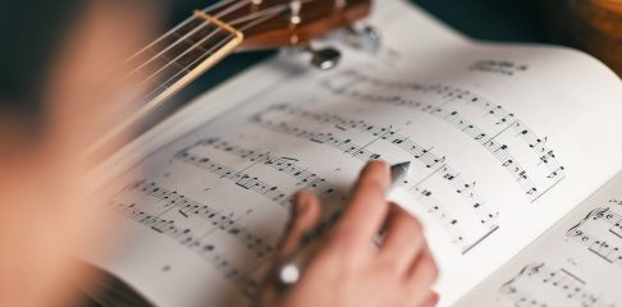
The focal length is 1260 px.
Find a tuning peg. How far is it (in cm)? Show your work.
Location: (324, 56)
Endpoints: (302, 49), (338, 60)
Apparent size = √((338 - 302)² + (60 - 49)²) = 38 px
Physical size ≈ 2.2 cm
Depth = focal length × physical size / apparent size = 1260 × 2.2 / 38 = 72.9 cm
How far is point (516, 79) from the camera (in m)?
0.682
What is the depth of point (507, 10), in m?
0.806
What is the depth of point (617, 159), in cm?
66.6
